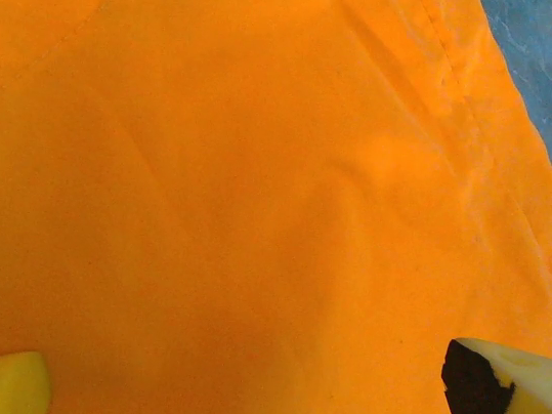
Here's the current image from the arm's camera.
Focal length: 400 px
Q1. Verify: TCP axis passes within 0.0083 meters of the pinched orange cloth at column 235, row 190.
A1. Nope.

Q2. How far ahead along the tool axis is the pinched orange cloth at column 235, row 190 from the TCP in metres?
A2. About 0.055 meters.

